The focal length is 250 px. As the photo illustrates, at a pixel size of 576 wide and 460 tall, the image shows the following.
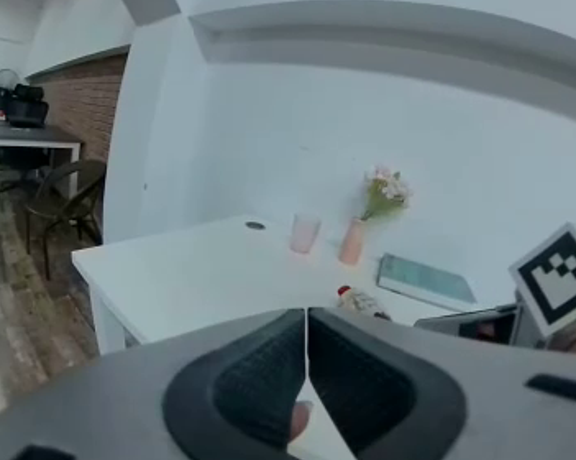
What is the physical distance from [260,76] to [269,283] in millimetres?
744

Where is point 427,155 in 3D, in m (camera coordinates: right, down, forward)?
(0.400, -0.203, 0.621)

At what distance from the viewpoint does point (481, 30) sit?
1.336ft

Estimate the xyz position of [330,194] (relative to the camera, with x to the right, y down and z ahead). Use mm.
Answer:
(138, -112, 786)

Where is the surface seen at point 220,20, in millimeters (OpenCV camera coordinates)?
(-280, -808, 741)

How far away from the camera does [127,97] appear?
942 millimetres

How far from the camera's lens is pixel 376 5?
0.468 metres

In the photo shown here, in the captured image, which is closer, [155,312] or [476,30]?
[155,312]

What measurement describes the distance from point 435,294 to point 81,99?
9.017 feet

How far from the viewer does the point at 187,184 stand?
1.087m

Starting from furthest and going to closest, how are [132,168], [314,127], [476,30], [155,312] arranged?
[132,168]
[314,127]
[476,30]
[155,312]

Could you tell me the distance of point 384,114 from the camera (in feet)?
2.124

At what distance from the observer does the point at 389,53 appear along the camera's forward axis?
0.592 metres

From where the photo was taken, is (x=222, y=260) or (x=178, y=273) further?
(x=222, y=260)

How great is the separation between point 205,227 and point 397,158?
1.977 ft

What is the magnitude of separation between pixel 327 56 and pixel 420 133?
1.314 ft

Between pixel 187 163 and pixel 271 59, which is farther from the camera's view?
pixel 187 163

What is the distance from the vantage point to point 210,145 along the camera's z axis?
98.0cm

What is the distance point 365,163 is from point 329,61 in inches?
14.38

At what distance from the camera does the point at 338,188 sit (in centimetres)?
76.8

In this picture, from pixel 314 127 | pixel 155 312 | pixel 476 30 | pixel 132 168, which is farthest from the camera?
pixel 132 168

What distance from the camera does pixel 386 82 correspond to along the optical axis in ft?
2.038

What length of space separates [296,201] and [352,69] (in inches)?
18.78
